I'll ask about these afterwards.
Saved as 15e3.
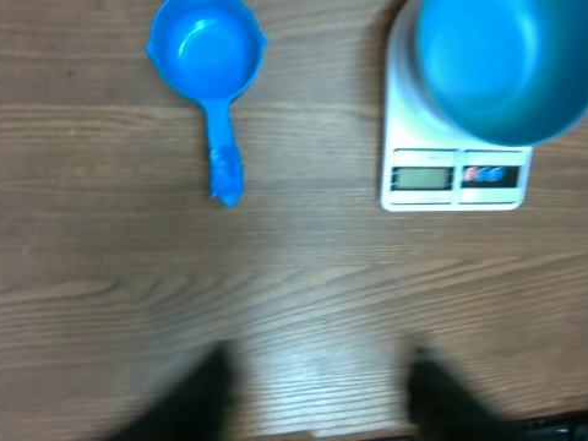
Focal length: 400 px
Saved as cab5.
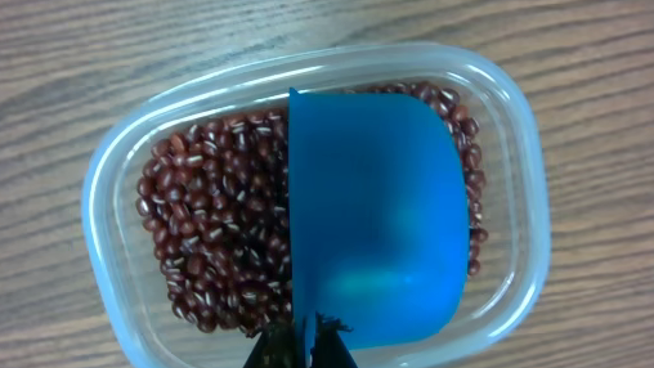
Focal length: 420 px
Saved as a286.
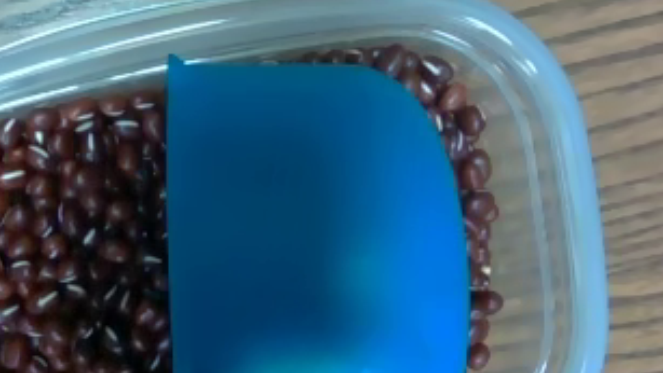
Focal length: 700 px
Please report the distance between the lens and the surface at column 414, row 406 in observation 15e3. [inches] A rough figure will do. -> Roughly 3 inches from the viewpoint.
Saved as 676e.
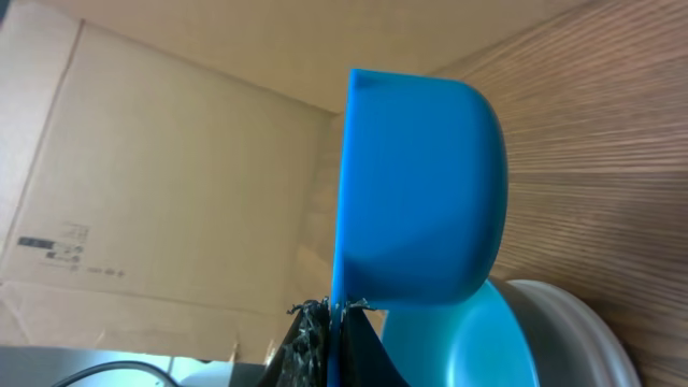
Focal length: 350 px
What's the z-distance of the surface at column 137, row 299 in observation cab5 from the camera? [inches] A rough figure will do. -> It's about 6 inches away.
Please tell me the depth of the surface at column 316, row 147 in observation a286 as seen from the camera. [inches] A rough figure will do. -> Somewhere near 4 inches.
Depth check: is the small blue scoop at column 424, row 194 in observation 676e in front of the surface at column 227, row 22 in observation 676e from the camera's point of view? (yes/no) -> yes
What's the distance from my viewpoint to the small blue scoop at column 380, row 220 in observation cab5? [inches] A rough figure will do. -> Approximately 4 inches.
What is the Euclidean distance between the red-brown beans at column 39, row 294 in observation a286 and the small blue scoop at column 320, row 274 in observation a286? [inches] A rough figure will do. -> My estimate is 3 inches.
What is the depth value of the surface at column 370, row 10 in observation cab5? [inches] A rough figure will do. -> Estimated at 8 inches.
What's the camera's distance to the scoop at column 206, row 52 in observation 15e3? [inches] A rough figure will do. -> 14 inches or so.
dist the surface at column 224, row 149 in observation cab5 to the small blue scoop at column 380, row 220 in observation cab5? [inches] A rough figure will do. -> That's roughly 3 inches.
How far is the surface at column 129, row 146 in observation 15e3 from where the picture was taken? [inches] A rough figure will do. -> Maybe 15 inches.
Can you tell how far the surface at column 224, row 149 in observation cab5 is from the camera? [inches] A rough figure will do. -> I'd say 6 inches.
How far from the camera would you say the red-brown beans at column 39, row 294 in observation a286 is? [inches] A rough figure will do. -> I'd say 6 inches.
